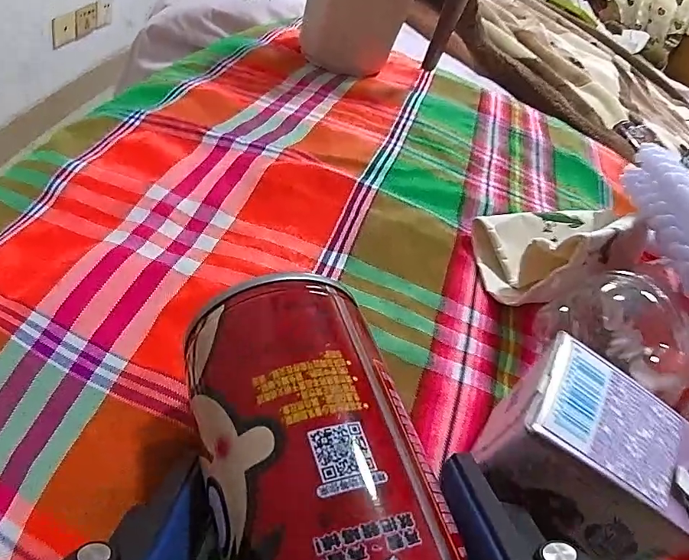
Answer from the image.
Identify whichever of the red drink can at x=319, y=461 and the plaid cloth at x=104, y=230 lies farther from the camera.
The plaid cloth
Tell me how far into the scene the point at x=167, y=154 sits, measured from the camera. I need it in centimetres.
Approx. 21.4 centimetres
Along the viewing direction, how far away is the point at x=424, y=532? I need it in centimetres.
Approx. 7.9 centimetres
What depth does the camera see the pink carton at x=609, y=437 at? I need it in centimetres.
Approx. 10.1 centimetres
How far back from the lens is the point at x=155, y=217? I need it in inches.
Approx. 7.2 inches
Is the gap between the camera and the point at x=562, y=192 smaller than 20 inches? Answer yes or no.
Yes
